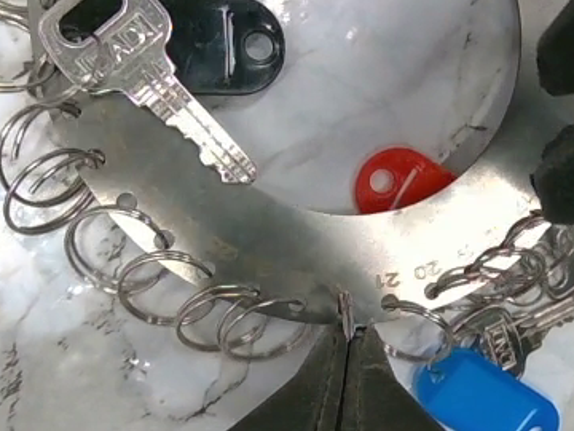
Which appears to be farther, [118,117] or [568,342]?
[568,342]

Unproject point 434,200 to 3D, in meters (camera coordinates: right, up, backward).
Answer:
(0.038, 0.004, -0.160)

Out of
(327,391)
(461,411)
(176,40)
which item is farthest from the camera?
(461,411)

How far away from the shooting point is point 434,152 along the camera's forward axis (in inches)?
6.39

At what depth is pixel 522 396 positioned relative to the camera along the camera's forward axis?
0.166 meters

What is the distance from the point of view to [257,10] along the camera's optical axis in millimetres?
145

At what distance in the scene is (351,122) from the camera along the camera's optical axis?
0.159 metres

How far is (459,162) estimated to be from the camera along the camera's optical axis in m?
0.163

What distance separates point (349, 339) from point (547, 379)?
0.076 metres

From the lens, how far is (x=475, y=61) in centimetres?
16.1

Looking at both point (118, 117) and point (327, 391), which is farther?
point (118, 117)

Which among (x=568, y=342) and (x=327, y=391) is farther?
(x=568, y=342)

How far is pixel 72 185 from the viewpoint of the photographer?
15.4cm

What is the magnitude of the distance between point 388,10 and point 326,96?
0.027m

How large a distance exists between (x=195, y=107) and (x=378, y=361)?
69 millimetres

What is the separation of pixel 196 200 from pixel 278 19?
4.7 cm

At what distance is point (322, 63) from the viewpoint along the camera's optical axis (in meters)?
0.157

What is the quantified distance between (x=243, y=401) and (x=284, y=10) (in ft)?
0.323

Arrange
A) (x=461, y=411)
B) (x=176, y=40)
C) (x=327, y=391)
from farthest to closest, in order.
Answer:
(x=461, y=411) → (x=176, y=40) → (x=327, y=391)

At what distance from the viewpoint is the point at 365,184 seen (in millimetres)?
159

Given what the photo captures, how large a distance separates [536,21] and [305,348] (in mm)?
104

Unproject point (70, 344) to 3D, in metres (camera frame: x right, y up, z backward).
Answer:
(-0.052, -0.031, -0.157)

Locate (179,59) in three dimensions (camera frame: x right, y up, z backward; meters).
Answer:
(-0.023, 0.034, -0.144)
